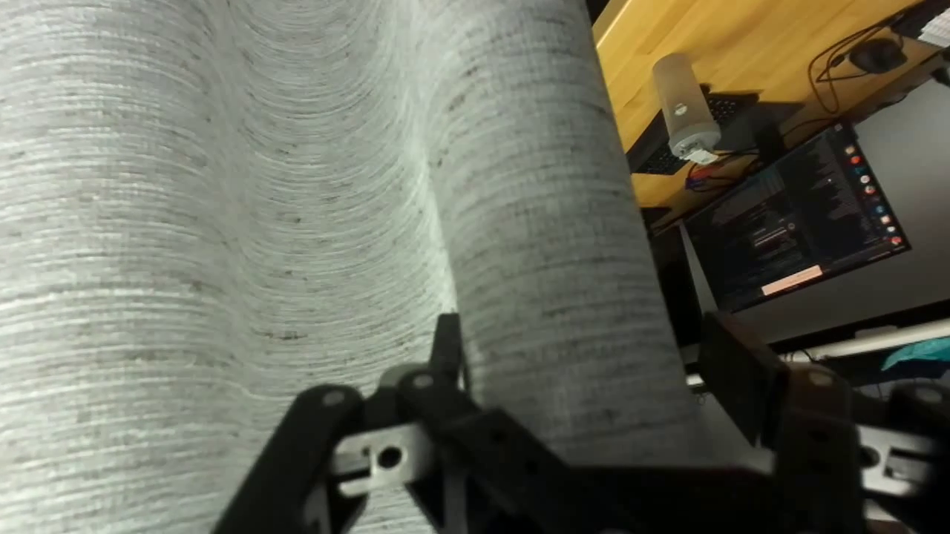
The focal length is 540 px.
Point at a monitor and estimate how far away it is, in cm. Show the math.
Pixel: (799, 225)
Edges: (703, 271), (878, 183)
Span in the image = √((878 - 703)² + (271 - 183)²) = 196 px
True span ≈ 51.4 cm
Depth = focal length × true span / span in the image = 540 × 51.4 / 196 = 141.6 cm
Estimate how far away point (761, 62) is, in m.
1.202
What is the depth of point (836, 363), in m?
1.239
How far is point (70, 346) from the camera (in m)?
0.145
